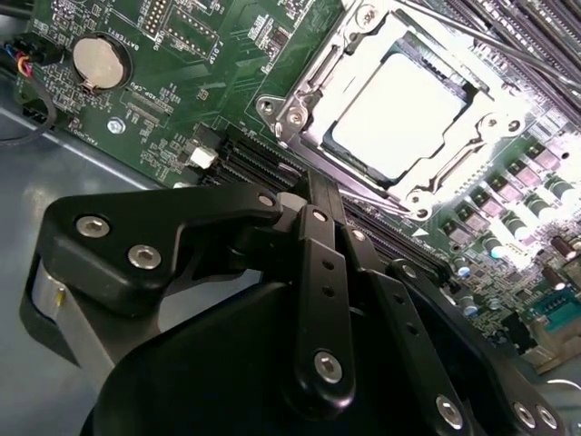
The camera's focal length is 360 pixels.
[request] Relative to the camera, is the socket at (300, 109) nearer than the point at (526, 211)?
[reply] Yep.
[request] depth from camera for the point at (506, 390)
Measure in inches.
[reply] 3.3 in.
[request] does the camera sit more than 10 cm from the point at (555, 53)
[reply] Yep.
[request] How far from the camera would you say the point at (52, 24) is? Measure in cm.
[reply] 14.4 cm.
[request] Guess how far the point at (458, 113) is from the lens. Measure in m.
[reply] 0.153 m.
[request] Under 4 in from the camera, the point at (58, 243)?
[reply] Yep.
